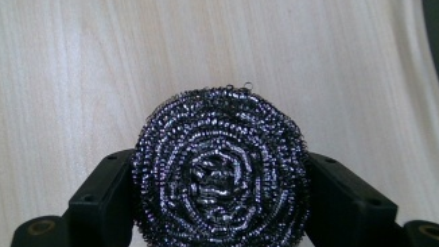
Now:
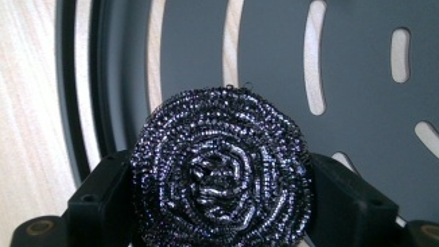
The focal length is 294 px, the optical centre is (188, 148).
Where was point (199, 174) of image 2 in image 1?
moved
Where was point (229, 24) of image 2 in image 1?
out of view
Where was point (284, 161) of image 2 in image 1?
moved
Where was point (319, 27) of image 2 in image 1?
out of view
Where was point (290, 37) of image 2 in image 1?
out of view
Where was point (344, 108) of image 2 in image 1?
out of view
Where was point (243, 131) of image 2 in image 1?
moved
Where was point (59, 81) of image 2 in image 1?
out of view
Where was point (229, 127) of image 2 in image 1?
moved
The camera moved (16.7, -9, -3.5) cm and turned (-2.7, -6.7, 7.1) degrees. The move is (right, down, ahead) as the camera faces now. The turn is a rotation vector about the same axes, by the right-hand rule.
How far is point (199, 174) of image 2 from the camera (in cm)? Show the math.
Match in image 1: it moved, so can't triangulate
Estimated depth ≈ 8.1 cm
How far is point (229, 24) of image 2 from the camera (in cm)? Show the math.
Match in image 1: out of view, so can't triangulate
Estimated depth ≈ 15.2 cm
